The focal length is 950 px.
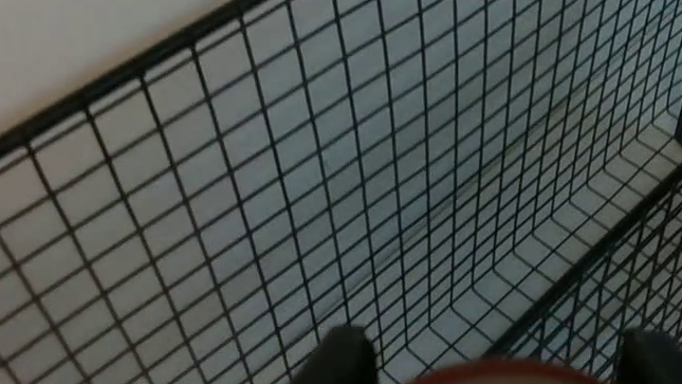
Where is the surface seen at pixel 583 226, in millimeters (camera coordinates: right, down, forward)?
(119, 18, 463)

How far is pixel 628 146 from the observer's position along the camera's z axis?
0.496 m

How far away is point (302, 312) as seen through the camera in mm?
389

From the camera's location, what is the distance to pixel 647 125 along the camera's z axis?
1.654 ft

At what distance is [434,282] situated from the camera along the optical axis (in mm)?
442

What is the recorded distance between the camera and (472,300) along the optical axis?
44.1cm

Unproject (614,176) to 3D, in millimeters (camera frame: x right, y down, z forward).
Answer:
(141, -8, 481)

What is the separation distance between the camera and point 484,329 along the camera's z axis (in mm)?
431

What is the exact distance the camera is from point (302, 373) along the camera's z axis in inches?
4.03

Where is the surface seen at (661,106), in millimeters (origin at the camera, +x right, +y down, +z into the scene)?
(177, -47, 512)

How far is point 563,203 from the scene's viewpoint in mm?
469

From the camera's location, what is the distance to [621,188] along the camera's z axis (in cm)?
47.4
